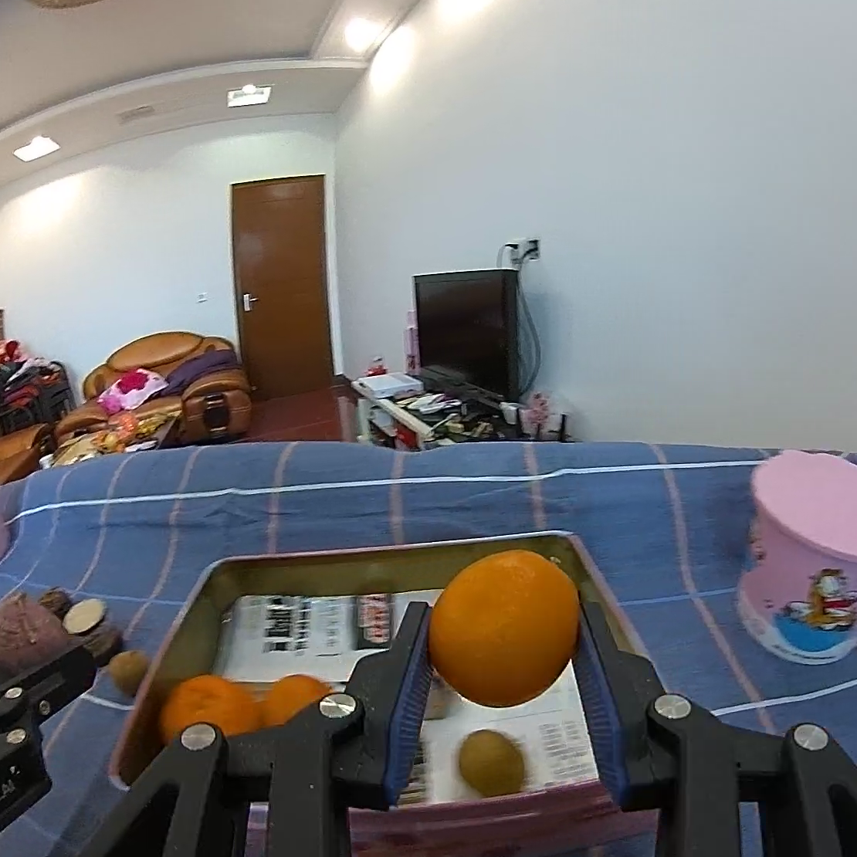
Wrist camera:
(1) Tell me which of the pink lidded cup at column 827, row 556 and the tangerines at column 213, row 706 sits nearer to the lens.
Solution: The tangerines
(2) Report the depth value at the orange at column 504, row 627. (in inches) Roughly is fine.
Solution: Roughly 4 inches
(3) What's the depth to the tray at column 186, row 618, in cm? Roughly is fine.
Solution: Roughly 18 centimeters
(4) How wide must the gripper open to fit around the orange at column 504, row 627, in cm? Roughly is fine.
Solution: Roughly 3 centimeters
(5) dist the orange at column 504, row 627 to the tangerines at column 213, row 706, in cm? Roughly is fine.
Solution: Roughly 14 centimeters
